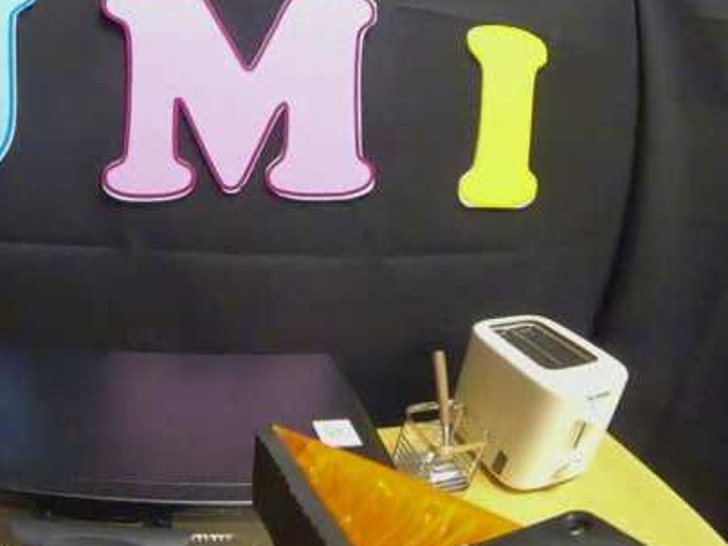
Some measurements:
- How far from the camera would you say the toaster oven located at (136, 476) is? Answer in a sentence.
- The camera is 342 millimetres from the toaster oven located at (136, 476).
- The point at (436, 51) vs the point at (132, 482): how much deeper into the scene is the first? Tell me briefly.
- Close to 490 millimetres.
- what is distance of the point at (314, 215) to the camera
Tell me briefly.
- 805 millimetres, roughly.
